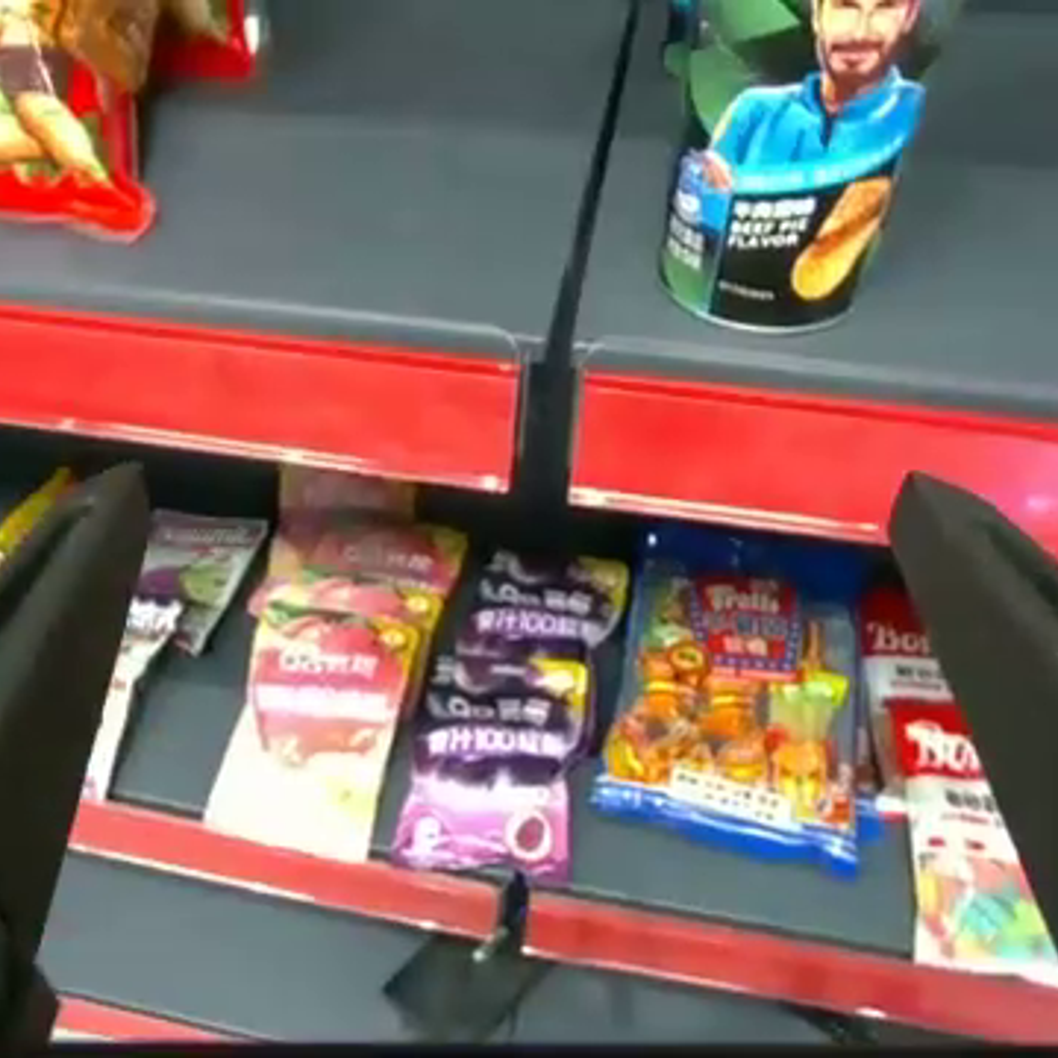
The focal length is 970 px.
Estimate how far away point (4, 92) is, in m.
0.332
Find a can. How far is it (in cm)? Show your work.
Position in the image: (803, 69)
Edge pixels: (682, 146), (898, 170)
Size in pixels = √((898 − 682)² + (170 − 146)²) = 217 px
True size ≈ 5.7 cm
Distance from the camera = focal length × true size ÷ size in pixels = 970 × 5.7 ÷ 217 = 25.5 cm
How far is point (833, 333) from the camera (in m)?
0.284
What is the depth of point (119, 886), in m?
0.960
